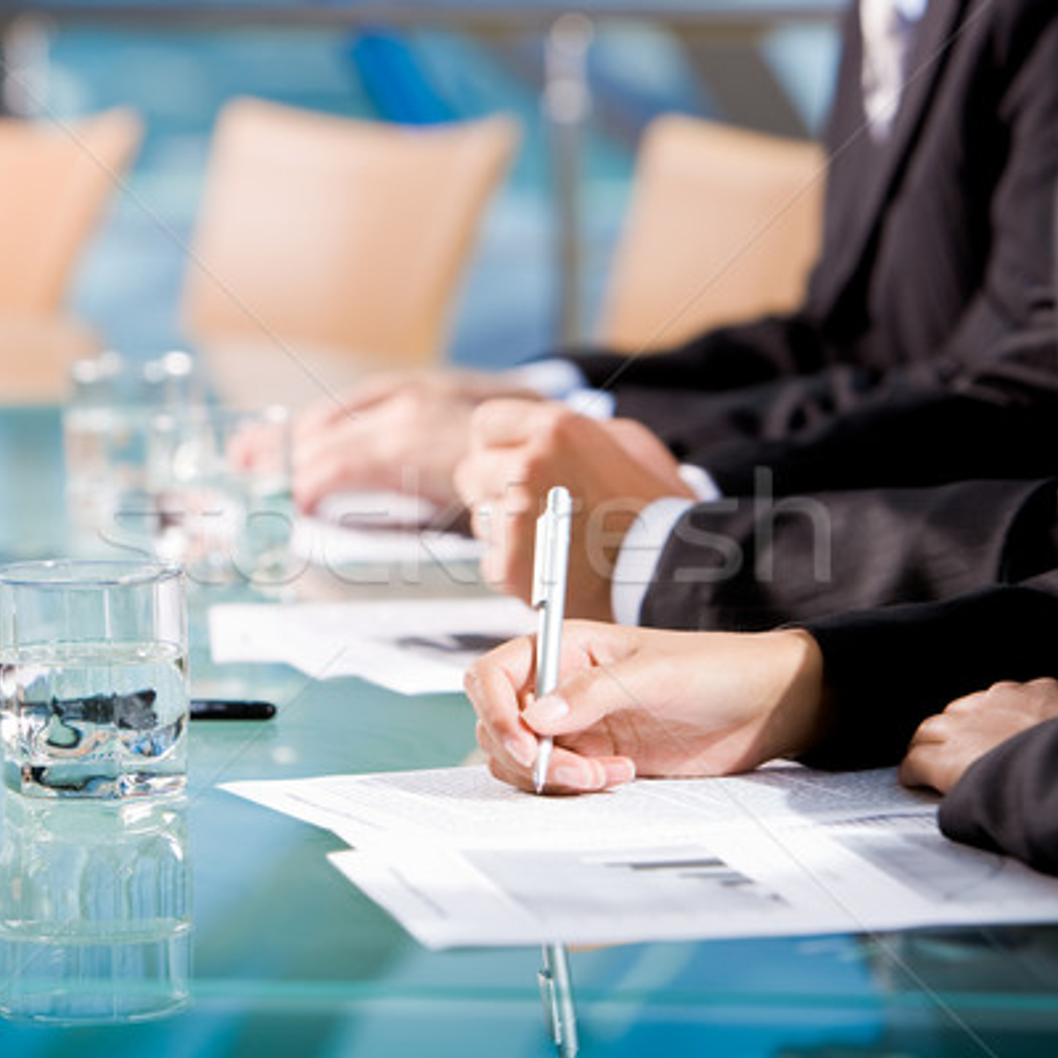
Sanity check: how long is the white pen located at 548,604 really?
Best guess, 0.4 feet.
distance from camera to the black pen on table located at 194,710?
4.6 feet, roughly.
